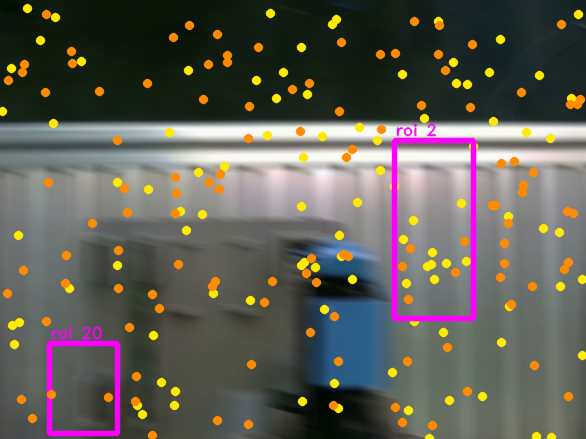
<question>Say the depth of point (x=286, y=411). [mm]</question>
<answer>It's 132 millimetres away.</answer>
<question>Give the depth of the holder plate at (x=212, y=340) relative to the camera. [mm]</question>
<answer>I'd say 360 millimetres.</answer>
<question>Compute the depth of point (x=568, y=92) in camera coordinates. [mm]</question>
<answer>That's 1216 millimetres.</answer>
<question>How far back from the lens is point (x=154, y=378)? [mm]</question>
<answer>Depth: 349 millimetres.</answer>
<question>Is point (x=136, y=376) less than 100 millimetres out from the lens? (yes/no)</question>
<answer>no</answer>
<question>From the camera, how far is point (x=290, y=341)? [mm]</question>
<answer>Roughly 361 millimetres from the viewpoint.</answer>
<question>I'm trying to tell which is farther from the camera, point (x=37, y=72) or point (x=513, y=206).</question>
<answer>That would be point (x=37, y=72).</answer>
